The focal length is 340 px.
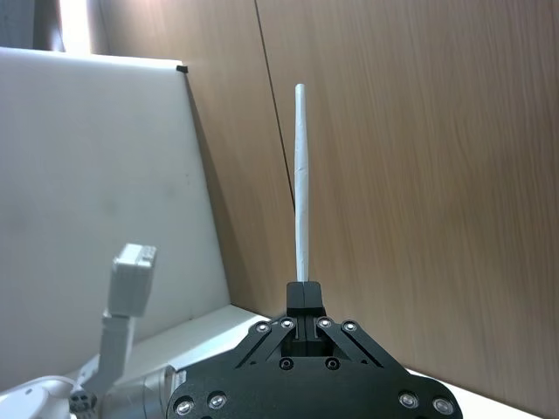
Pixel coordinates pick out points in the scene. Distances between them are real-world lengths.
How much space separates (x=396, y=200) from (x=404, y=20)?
236 mm

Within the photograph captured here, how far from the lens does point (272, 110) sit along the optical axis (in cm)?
67.5

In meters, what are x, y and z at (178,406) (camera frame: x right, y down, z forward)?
(-0.031, 0.059, 0.103)

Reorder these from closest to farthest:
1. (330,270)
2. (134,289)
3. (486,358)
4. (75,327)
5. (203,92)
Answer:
(134,289) → (486,358) → (330,270) → (75,327) → (203,92)

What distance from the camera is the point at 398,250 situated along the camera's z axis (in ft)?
1.681

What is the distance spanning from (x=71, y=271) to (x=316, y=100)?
2.144 ft

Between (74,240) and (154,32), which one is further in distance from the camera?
(154,32)

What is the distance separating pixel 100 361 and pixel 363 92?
17.96 inches

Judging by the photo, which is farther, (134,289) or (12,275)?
(12,275)

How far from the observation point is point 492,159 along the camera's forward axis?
15.13 inches

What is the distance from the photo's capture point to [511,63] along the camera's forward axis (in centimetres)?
35.0

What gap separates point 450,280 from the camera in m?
0.458

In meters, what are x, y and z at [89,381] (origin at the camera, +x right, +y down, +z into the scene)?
(-0.143, 0.129, 0.253)

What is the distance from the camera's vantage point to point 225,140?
842 millimetres

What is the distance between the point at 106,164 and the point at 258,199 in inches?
14.97

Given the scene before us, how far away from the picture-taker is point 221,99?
0.818 meters

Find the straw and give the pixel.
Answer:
(301, 188)

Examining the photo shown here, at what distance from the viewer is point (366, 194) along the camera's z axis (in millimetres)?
537
